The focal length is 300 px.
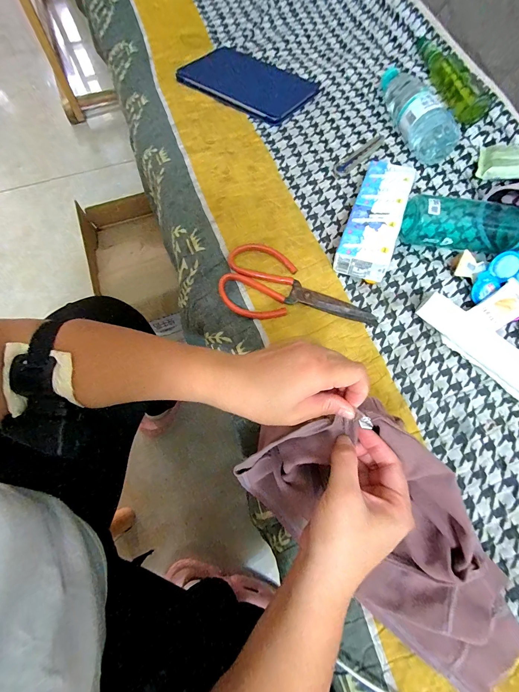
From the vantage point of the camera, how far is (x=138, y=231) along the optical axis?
2.551 ft

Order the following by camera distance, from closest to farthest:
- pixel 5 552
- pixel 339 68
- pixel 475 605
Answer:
1. pixel 5 552
2. pixel 475 605
3. pixel 339 68

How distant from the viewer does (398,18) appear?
669mm

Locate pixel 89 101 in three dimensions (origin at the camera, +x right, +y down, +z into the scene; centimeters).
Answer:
(-65.1, -93.6, 113.4)

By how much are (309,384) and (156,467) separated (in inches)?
24.84

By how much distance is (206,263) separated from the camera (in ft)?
1.46

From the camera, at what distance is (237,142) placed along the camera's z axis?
1.738 feet

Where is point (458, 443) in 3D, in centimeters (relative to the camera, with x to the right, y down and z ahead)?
(25.5, 12.4, 38.0)

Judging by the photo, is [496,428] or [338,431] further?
[496,428]

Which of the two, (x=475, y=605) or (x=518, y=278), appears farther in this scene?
(x=518, y=278)

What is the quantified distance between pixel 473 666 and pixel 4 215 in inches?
57.42

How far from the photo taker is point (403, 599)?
29.8 cm

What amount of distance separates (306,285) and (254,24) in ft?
2.44

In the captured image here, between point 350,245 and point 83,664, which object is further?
point 350,245

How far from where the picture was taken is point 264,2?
2.429 feet

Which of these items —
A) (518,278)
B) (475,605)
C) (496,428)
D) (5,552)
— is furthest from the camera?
(518,278)

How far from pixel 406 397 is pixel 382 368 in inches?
1.90

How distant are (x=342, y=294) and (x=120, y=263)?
20.71 inches

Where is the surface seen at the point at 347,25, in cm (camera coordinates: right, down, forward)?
(21.3, -77.8, 72.1)

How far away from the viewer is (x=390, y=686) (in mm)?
282

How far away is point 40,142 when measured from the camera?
1126 millimetres

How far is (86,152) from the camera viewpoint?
109.2cm

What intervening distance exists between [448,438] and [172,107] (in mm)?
737
